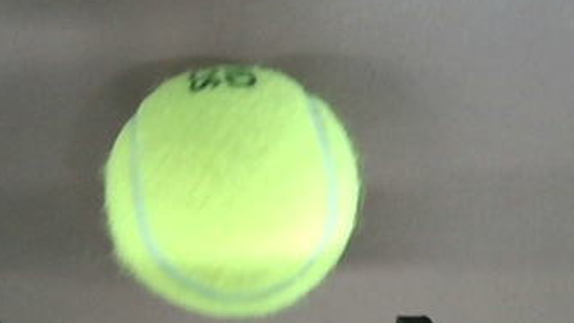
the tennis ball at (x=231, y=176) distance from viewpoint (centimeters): 15.8
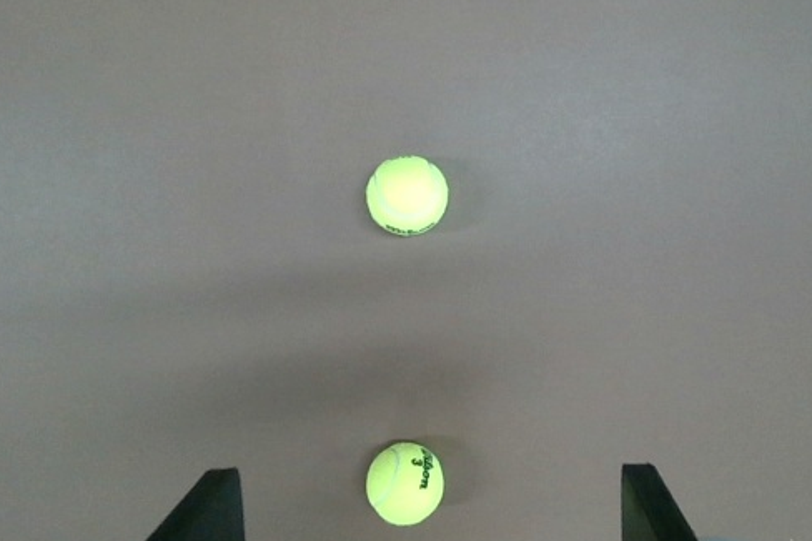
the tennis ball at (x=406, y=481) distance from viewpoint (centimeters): 53.8
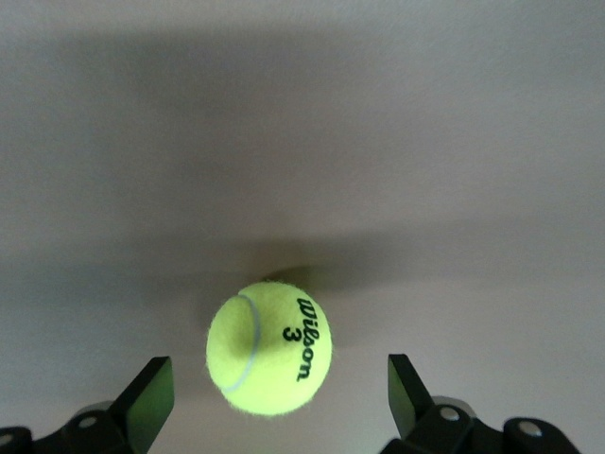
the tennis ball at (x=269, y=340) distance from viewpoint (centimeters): 17.0
